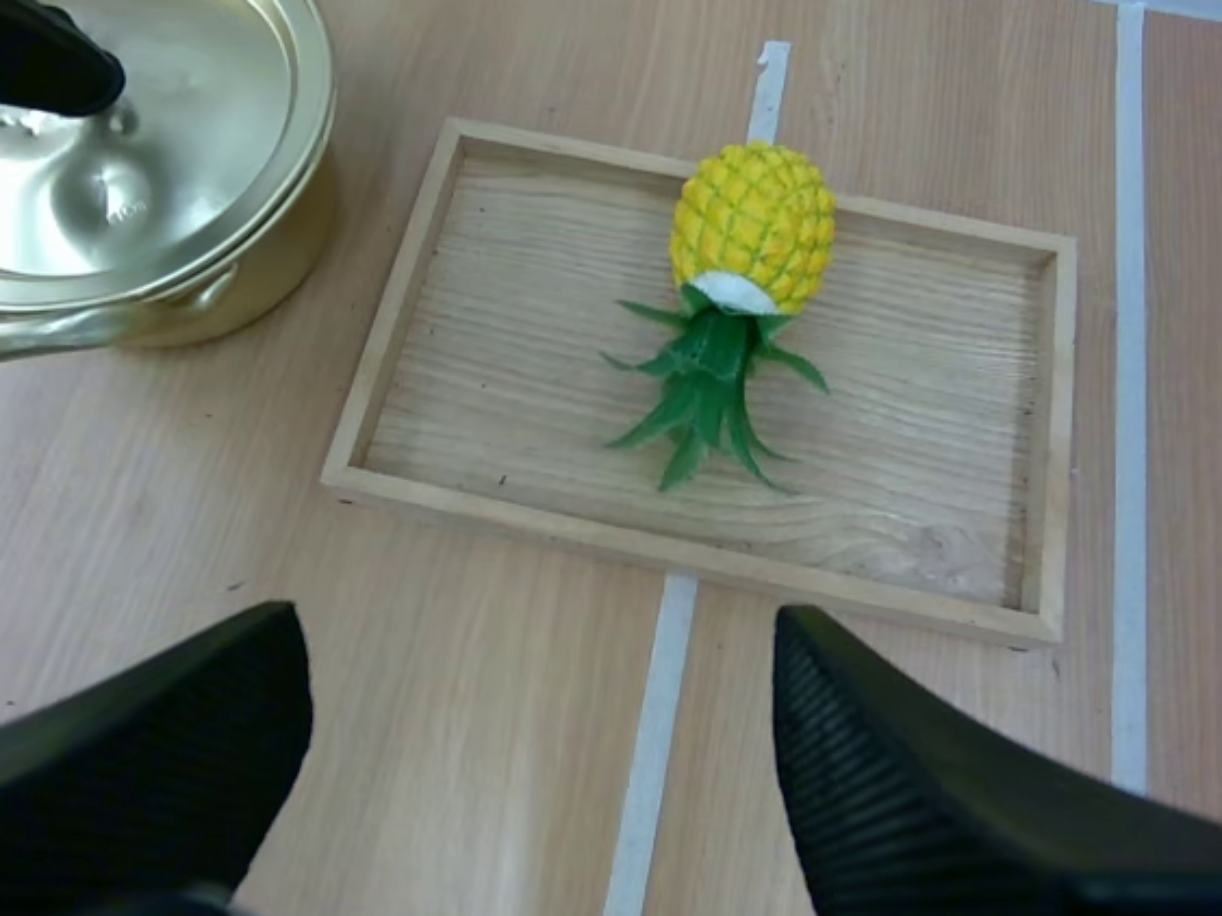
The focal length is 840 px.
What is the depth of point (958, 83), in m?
0.386
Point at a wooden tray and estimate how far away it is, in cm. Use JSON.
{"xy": [925, 515], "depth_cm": 31.2}
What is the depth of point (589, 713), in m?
0.296
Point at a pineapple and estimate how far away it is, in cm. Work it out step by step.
Position in the image: (752, 220)
Edges: (711, 448), (729, 145)
Size in the image = sqrt((729 - 711)**2 + (448 - 145)**2) = 304 px
Physical size ~ 11.1 cm
Distance from the camera = focal length * physical size / size in the image = 840 * 11.1 / 304 = 30.7 cm
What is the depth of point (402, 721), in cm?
29.4
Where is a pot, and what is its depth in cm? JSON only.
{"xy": [148, 222], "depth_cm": 27.6}
